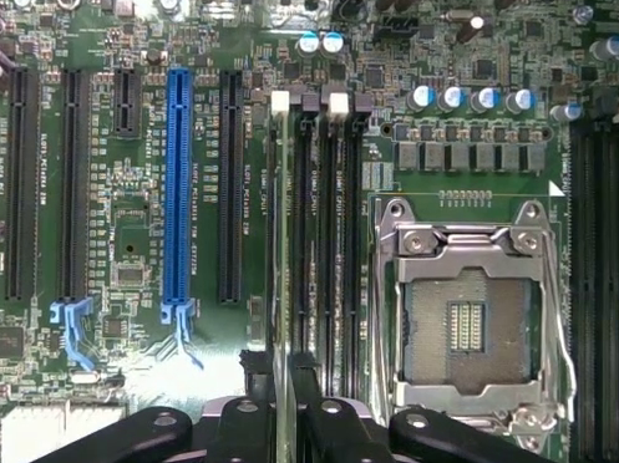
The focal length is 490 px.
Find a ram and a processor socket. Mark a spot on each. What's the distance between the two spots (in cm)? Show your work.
Ram: pixel (285, 244), depth ≈ 19.6 cm
Processor socket: pixel (468, 318), depth ≈ 19.7 cm
Difference in the image plane ≈ 8.0 cm
Depth difference = 19.7 - 19.6 = 0.1 cm
Distance = √(difference in the image plane² + depth difference²) = √(8.0² + 0.1²) = 8.0 cm
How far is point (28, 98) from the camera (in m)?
0.194
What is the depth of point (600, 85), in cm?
20.2
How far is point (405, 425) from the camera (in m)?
0.093
